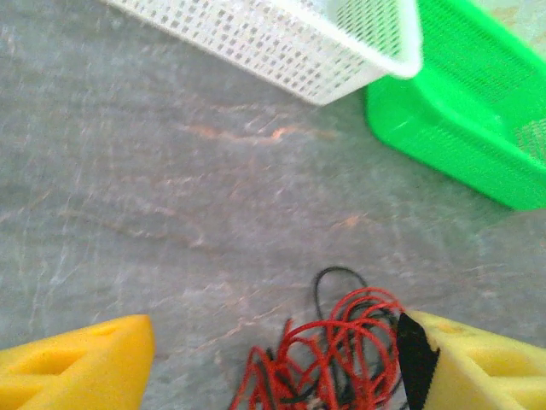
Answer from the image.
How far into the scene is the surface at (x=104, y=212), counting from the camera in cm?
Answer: 23 cm
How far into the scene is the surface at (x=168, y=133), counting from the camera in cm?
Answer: 28 cm
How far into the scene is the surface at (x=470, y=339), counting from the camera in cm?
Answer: 7 cm
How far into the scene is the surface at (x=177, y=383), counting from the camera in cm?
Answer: 21 cm
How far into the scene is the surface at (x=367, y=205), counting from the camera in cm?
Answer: 35 cm
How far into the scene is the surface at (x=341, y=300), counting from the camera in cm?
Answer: 29 cm
